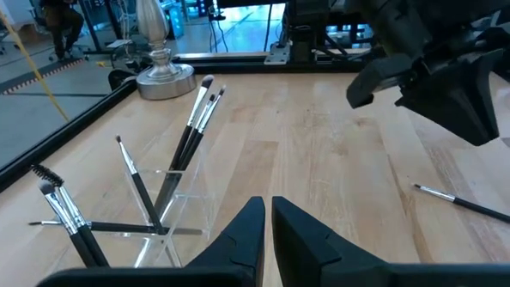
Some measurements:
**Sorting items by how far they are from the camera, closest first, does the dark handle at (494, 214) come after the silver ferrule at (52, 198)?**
yes

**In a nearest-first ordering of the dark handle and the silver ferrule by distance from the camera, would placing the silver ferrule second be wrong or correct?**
wrong

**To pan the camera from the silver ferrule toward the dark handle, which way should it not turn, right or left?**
left

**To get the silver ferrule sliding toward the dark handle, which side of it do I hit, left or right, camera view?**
left

